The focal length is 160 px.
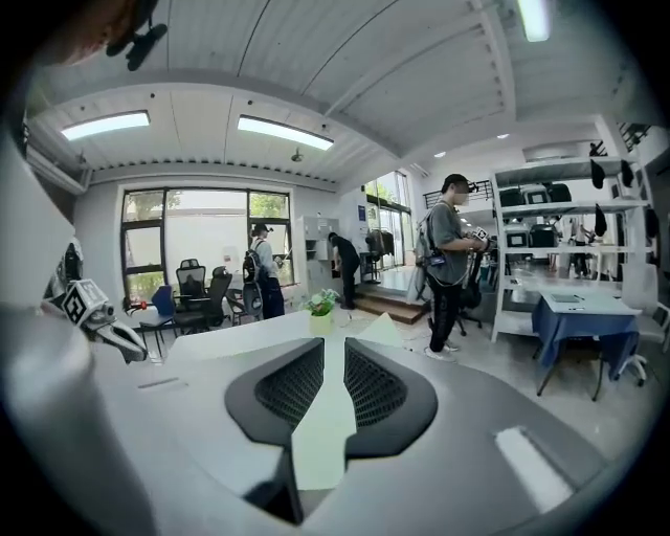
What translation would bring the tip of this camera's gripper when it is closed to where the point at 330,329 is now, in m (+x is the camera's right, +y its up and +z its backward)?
(-0.017, -0.233, -0.533)

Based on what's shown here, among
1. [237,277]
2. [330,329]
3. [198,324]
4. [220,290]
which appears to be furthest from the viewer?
[237,277]

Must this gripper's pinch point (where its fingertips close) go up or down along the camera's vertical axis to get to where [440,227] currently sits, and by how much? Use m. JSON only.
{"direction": "up", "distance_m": 0.313}

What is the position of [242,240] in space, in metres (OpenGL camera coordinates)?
(-1.930, 0.445, -2.973)

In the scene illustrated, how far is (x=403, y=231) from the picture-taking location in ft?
19.777

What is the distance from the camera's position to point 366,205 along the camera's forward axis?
4.756 m

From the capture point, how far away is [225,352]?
46.4 centimetres

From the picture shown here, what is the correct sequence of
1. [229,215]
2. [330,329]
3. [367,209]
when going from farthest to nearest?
1. [367,209]
2. [229,215]
3. [330,329]

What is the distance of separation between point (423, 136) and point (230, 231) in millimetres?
3925

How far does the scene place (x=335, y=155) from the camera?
262.7cm

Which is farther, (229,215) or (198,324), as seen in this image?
(229,215)

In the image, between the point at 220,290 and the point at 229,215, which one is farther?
the point at 229,215

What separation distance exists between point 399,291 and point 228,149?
3985 millimetres

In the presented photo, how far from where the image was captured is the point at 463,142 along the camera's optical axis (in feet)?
5.352

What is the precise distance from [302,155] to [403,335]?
2821mm

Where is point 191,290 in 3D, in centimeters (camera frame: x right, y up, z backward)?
(-240.3, -47.7, -206.1)

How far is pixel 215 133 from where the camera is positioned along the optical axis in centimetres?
151.4

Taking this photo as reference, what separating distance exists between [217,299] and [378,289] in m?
2.932

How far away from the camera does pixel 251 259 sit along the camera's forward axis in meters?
1.871

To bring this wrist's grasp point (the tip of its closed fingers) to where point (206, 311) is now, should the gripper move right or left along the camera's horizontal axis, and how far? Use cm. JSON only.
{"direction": "left", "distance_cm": 157.2}

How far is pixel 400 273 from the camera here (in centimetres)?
476.3

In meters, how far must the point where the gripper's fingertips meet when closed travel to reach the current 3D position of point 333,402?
0.321

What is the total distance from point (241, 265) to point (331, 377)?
319.0 cm

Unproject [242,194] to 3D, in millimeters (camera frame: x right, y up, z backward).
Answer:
(-1984, 1435, -2922)

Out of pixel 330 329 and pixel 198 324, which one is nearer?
pixel 330 329

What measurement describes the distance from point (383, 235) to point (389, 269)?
147.4cm

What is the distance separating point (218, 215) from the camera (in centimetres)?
265.9
